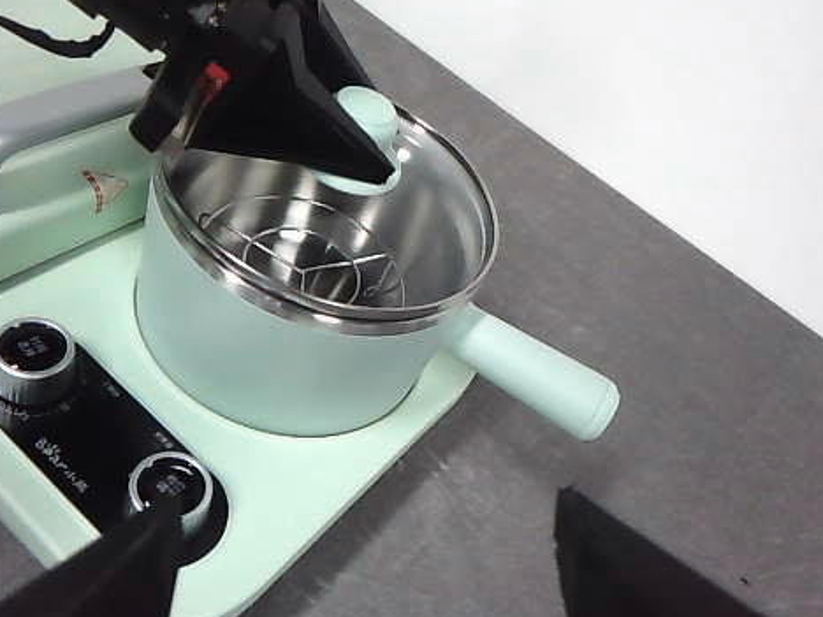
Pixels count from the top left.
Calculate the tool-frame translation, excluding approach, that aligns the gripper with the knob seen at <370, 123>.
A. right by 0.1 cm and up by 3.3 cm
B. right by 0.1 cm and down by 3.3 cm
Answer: A
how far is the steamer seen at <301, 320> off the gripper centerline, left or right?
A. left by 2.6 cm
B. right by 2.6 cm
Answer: A
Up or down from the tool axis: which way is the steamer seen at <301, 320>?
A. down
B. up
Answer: A
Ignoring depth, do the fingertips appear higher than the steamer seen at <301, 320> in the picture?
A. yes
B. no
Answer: B
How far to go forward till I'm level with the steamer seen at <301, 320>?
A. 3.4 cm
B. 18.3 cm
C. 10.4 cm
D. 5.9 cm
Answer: B
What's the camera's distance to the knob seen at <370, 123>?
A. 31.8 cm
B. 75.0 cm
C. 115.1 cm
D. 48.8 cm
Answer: A
